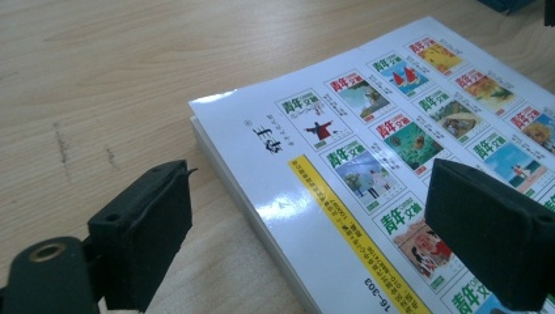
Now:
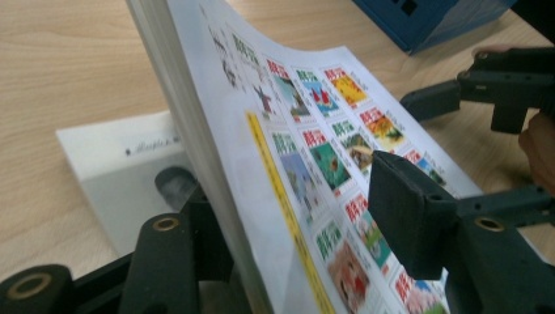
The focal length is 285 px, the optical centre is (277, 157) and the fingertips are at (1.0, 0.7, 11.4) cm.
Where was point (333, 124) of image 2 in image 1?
[420, 101]
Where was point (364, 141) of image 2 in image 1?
[462, 107]
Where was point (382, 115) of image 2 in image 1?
[484, 76]
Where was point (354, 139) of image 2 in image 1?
[448, 107]
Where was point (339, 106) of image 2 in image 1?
[429, 78]
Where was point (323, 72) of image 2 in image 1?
[409, 47]
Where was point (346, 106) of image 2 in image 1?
[438, 75]
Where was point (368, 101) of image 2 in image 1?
[465, 64]
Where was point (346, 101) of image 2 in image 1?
[437, 70]
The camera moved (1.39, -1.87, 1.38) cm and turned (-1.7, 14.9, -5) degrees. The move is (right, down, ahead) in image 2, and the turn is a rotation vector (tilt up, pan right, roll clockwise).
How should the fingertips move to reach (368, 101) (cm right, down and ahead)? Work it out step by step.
In image 1: (465, 64)
Lens distortion: small
Corrected for the turn = (465, 64) rotated by (1.7, -14.9, 5) degrees = (380, 79)
Disparity in y = 79 - 101 = -22 px
Pixels from centre = 79 - 157 = -78 px
Depth = (focal length * move down - pixels from centre * move ahead) / disparity = (285 * (-1.87) - (-78) * 1.38) / (-22) = (-532.95 - (-107.64)) / (-22) = -425.31 / (-22) = 19.3 cm
Right of the camera = (x - centre x) * depth / focal length = (368 - 277) * 19.3 / 285 = 6.2 cm
Down from the camera = (y - centre y) * depth / focal length = (101 - 157) * 19.3 / 285 = -3.8 cm
From the fingertips = (right, down, depth) - fingertips = (6.2, -3.8, 19.3) - (1.0, 0.7, 11.4) = (5.2, -4.5, 7.9) cm
Between the fingers? no
